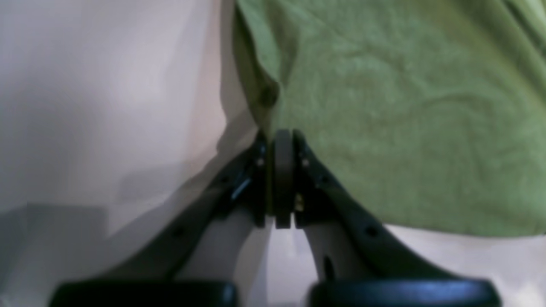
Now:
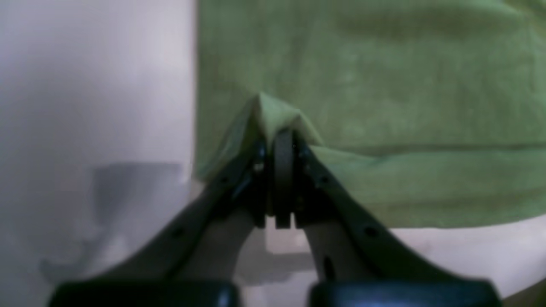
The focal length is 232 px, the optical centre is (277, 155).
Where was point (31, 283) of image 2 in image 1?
out of view
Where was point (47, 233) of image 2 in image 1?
out of view
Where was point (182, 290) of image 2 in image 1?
on the gripper
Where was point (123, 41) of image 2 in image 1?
out of view
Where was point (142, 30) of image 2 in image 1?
out of view
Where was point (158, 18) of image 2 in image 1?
out of view
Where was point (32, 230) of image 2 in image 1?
out of view
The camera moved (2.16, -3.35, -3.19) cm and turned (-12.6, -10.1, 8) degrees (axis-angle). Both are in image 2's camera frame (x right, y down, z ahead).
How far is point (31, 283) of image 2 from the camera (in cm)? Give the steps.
In image 1: out of view, so can't triangulate
Estimated depth ≈ 13.4 cm
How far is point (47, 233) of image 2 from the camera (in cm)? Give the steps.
In image 1: out of view, so can't triangulate
Estimated depth ≈ 13.0 cm
